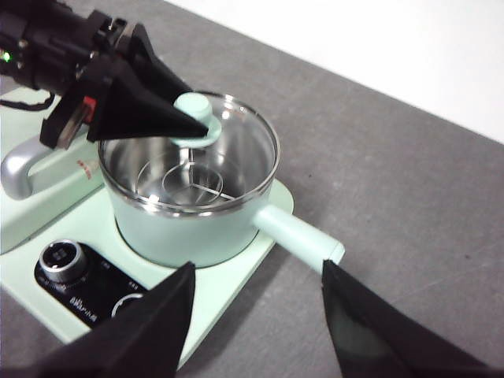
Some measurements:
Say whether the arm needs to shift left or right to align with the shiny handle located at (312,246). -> Right.
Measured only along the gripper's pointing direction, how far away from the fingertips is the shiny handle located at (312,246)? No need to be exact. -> 6 in.
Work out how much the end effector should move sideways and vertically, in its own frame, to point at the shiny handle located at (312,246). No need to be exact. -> Right: 2 in; down: 3 in.
